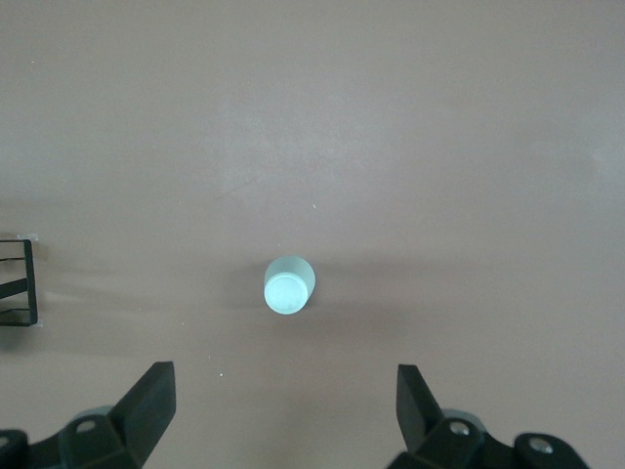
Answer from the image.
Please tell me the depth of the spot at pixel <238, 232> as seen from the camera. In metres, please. Close to 0.56m.
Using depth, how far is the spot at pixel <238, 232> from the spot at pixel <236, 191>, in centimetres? Around 6cm.
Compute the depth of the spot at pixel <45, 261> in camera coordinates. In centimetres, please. About 57cm.
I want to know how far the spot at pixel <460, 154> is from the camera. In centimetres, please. 55cm.
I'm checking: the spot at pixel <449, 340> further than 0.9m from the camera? no
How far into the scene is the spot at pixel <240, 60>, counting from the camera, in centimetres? Roughly 54cm from the viewpoint.
